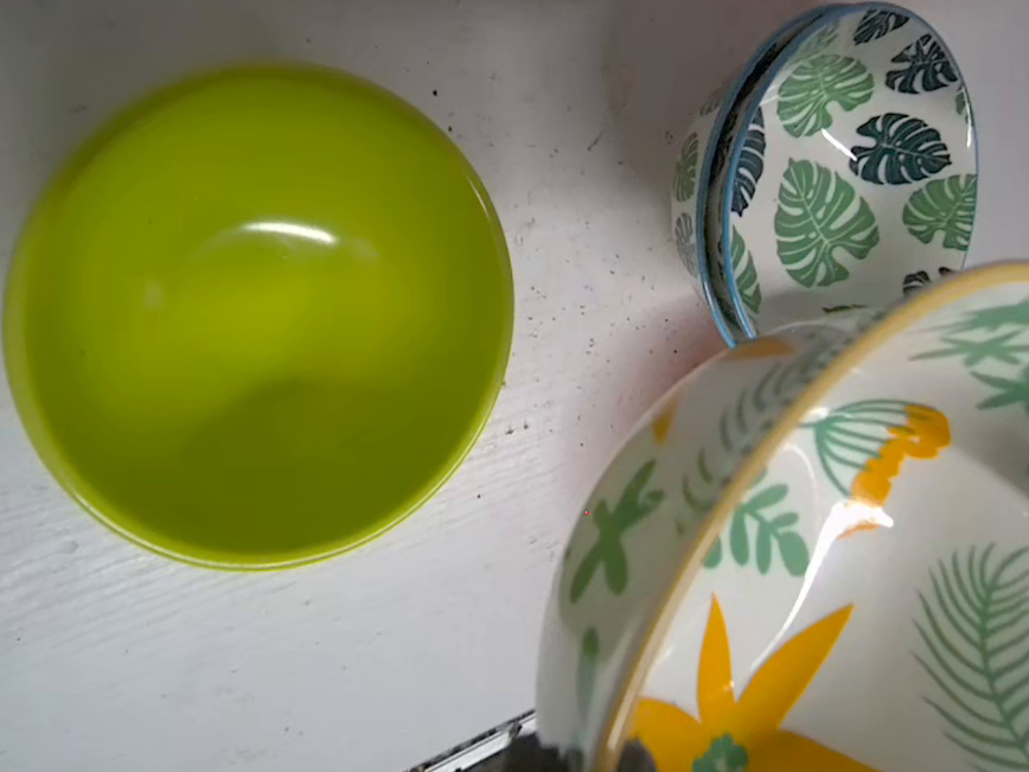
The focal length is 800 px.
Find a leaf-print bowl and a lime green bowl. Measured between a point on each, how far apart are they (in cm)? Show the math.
Leaf-print bowl: at (801, 620), depth ~ 15.5 cm
Lime green bowl: at (263, 274), depth ~ 22.3 cm
Offset across the image ~ 14.8 cm
Depth offset = 22.3 - 15.5 = 6.8 cm
Distance = sqrt(offset across the image**2 + depth offset**2) = sqrt(14.8**2 + 6.8**2) = 16.3 cm
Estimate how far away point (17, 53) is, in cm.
19.4
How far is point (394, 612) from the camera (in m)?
0.277
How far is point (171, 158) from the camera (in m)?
0.185
